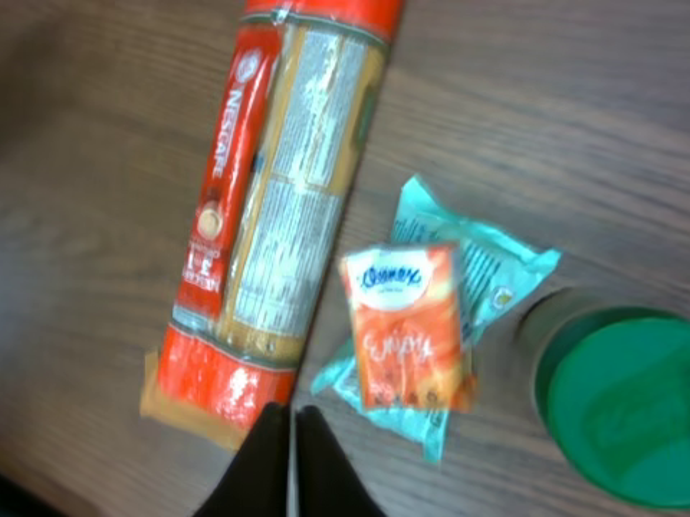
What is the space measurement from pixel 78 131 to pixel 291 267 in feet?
0.636

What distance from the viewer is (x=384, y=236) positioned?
268 millimetres

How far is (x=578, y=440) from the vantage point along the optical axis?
0.567 feet

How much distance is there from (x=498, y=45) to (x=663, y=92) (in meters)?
0.080

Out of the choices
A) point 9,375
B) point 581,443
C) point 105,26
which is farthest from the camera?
point 9,375

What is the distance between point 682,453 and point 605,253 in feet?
0.344

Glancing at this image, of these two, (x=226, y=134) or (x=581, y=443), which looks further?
(x=226, y=134)

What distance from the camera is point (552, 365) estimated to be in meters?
0.179

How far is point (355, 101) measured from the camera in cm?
24.2

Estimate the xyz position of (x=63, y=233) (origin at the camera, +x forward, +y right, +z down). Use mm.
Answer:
(314, -202, -18)

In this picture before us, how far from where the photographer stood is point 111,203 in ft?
1.000

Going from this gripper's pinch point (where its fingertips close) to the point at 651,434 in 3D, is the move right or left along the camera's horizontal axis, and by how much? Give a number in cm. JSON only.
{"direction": "right", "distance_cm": 11.3}

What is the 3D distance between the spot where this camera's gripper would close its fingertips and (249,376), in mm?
168

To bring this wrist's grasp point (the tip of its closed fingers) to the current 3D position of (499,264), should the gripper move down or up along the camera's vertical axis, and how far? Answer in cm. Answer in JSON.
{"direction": "up", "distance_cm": 3.2}

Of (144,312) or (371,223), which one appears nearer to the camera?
(371,223)

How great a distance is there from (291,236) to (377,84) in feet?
0.307

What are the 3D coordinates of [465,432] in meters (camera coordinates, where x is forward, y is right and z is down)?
(0.263, 0.065, 0.096)

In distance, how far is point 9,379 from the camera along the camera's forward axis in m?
0.331

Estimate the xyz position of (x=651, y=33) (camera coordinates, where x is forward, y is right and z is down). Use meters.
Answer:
(0.237, 0.146, -0.108)

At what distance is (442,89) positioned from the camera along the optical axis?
25.8 cm

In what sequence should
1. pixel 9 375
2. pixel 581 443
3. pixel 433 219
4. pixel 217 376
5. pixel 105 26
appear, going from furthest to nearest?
pixel 9 375 → pixel 105 26 → pixel 217 376 → pixel 433 219 → pixel 581 443

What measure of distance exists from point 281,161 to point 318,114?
0.101ft

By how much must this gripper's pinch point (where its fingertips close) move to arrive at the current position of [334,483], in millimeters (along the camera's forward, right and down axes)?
(-32, 9, -4)

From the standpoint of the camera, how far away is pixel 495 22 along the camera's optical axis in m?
0.251

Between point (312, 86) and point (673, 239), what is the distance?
0.622ft

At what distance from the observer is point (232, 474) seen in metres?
0.063

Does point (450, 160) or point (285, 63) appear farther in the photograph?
point (450, 160)
